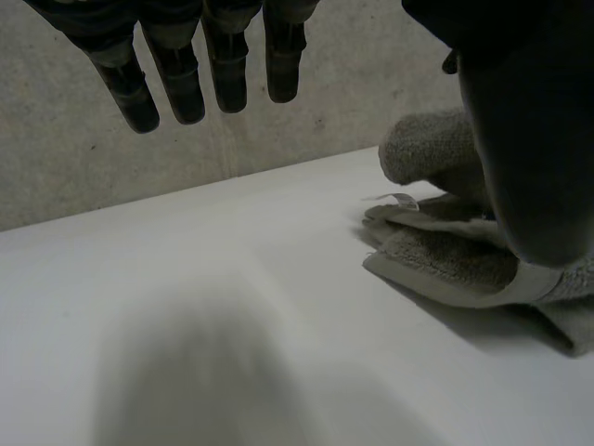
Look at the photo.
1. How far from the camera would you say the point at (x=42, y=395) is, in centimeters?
20.5 centimeters
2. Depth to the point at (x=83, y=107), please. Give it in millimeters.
568 millimeters
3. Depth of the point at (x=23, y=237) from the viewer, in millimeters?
512 millimeters
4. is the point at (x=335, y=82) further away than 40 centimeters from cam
Yes
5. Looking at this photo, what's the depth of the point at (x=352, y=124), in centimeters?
78.9 centimeters
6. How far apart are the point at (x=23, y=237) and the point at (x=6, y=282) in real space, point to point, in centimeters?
19.2 centimeters
